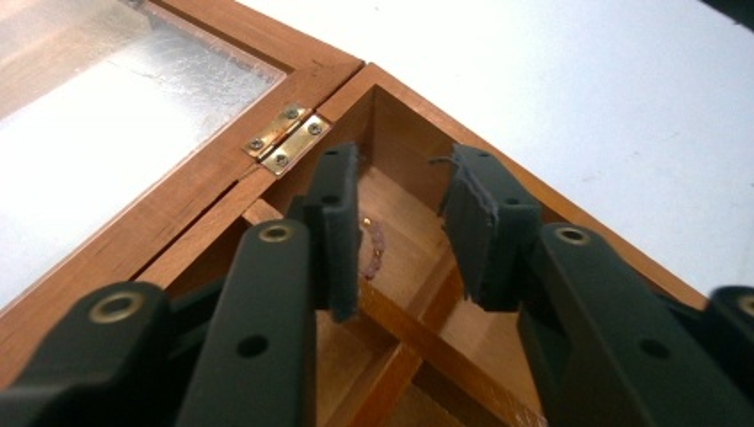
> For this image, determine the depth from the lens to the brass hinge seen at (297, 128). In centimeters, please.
approximately 12.3 cm
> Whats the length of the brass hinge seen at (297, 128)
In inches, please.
approximately 0.9 in
